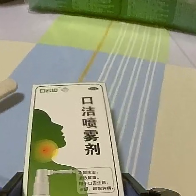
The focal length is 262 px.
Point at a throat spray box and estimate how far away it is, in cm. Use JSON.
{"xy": [74, 154], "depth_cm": 13.5}
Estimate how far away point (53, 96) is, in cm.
16.4
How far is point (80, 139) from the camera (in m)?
0.142
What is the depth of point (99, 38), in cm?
29.4
